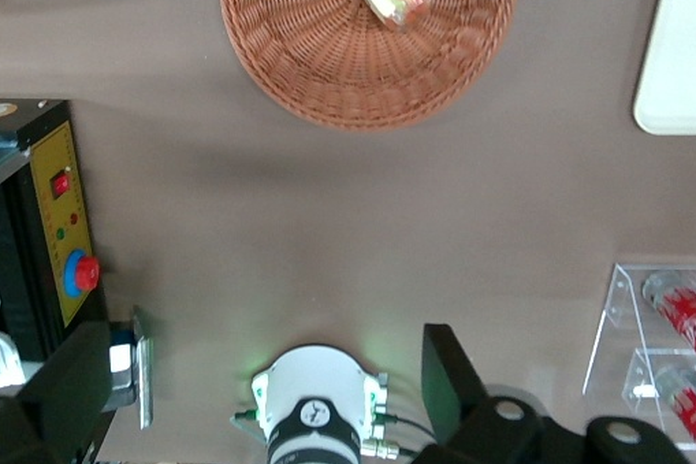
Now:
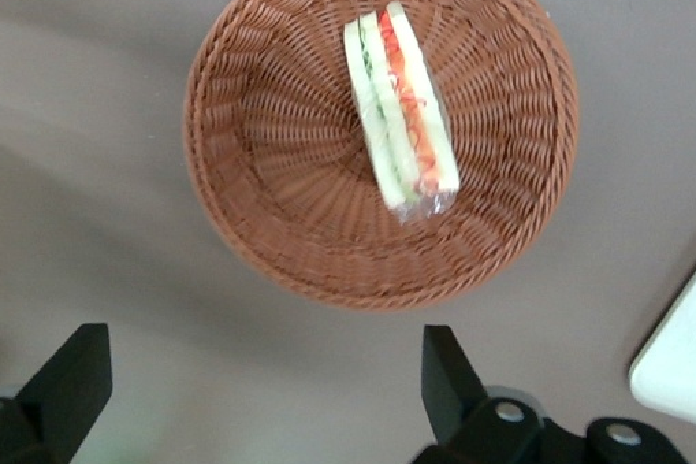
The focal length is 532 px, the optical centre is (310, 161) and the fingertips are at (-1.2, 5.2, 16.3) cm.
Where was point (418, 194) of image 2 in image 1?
out of view
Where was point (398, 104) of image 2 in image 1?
out of view
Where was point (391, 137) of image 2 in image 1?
out of view
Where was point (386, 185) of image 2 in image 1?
[379, 3]
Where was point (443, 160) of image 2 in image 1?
out of view
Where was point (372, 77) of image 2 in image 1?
out of view
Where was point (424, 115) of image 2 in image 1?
out of view
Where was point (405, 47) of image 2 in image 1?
out of view
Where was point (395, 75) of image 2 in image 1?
out of view
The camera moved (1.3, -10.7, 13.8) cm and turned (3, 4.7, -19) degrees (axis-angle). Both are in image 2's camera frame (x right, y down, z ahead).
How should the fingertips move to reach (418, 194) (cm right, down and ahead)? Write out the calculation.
In image 1: out of view, so can't triangulate
Estimated depth ≈ 32.7 cm
Right of the camera = (x - centre x) * depth / focal length = (418 - 310) * 32.7 / 532 = 6.6 cm
Down from the camera = (y - centre y) * depth / focal length = (194 - 161) * 32.7 / 532 = 2.0 cm
From the fingertips = (right, down, depth) - fingertips = (6.6, 2.0, 32.7) - (-1.2, 5.2, 16.3) = (7.8, -3.2, 16.4) cm
Would closing now pinch that exact spot? no
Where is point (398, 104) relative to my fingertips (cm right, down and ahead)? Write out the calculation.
In image 1: out of view, so can't triangulate
Estimated depth ≈ 35.2 cm
Right of the camera = (x - centre x) * depth / focal length = (398 - 310) * 35.2 / 532 = 5.8 cm
Down from the camera = (y - centre y) * depth / focal length = (104 - 161) * 35.2 / 532 = -3.8 cm
From the fingertips = (right, down, depth) - fingertips = (5.8, -3.8, 35.2) - (-1.2, 5.2, 16.3) = (7.0, -9.0, 18.9) cm
Would closing now pinch that exact spot? no
